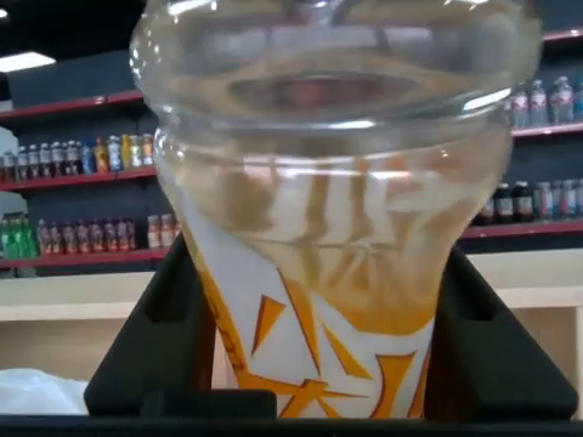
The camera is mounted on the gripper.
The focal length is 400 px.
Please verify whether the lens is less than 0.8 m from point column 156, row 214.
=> No
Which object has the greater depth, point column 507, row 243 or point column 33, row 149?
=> Point column 33, row 149
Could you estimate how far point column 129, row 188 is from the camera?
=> Roughly 2.08 m
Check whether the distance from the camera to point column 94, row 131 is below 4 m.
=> Yes
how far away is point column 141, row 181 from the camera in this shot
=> Roughly 2.07 m
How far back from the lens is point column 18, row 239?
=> Roughly 2.13 m
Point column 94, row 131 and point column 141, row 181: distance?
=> Roughly 0.41 m
